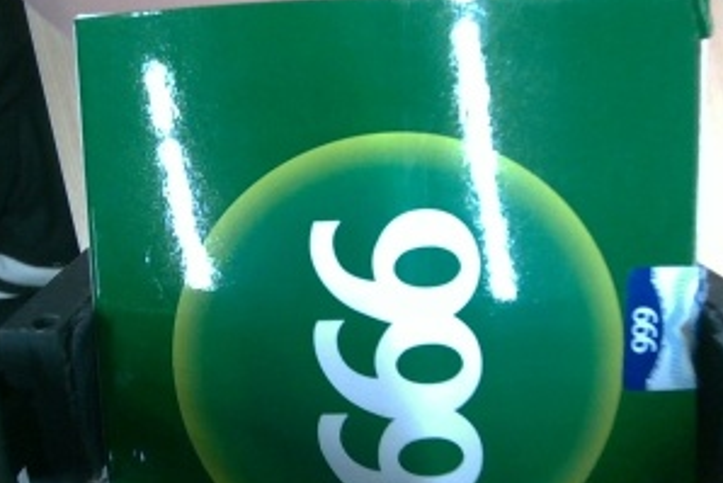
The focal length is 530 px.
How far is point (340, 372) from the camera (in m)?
0.068
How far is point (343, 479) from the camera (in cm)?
7.0
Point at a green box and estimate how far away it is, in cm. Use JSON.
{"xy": [391, 168], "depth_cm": 6.5}
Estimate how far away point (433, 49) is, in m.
0.063
